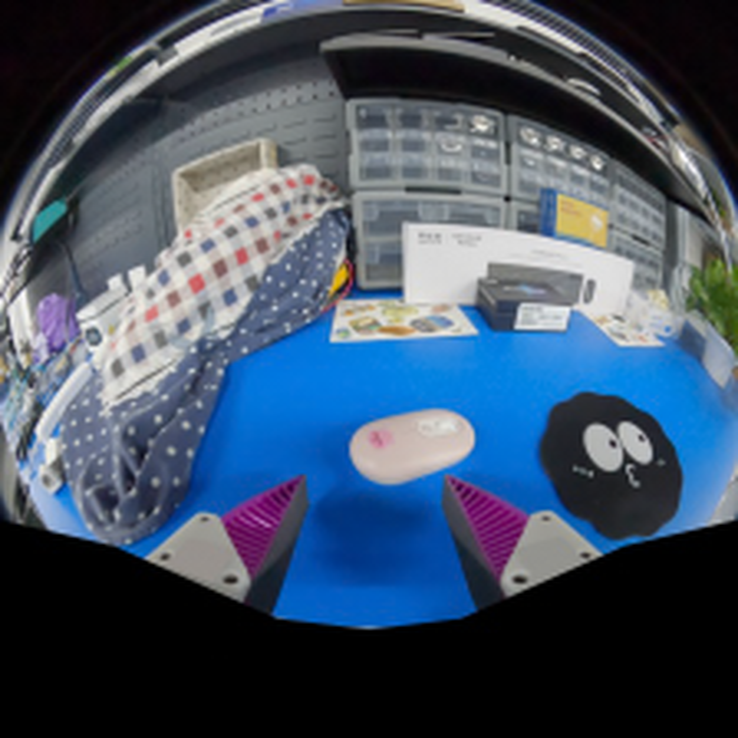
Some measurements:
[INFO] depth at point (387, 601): 13.3 cm
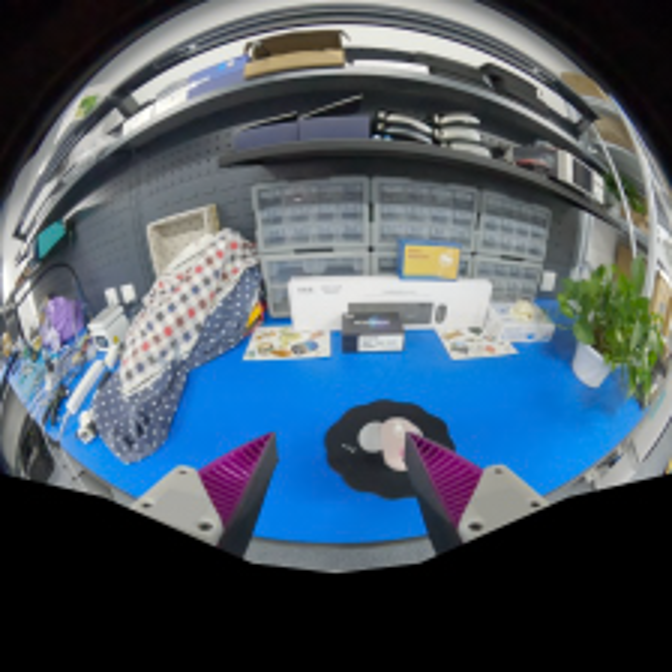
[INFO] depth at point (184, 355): 54.9 cm
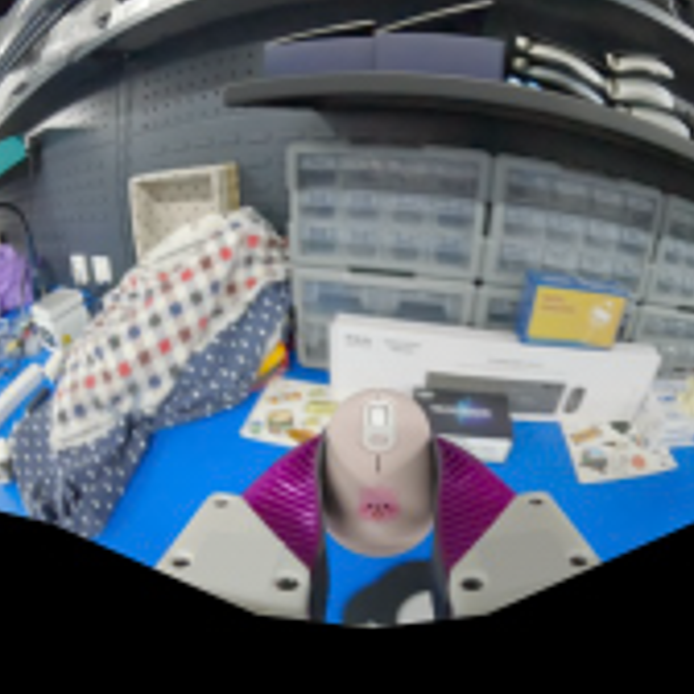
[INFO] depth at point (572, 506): 37.9 cm
